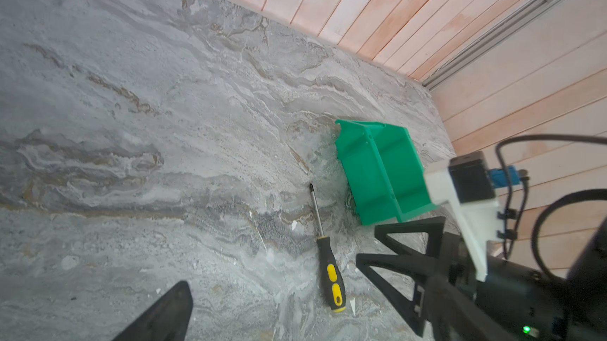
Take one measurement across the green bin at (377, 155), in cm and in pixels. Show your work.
Physical span ≈ 13.5 cm
Opposite edges: (347, 178), (417, 154)
Span in pixels = √((417 − 347)² + (178 − 154)²) = 74 px
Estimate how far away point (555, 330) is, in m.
0.17
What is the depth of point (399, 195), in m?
0.44
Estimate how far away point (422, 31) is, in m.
0.63
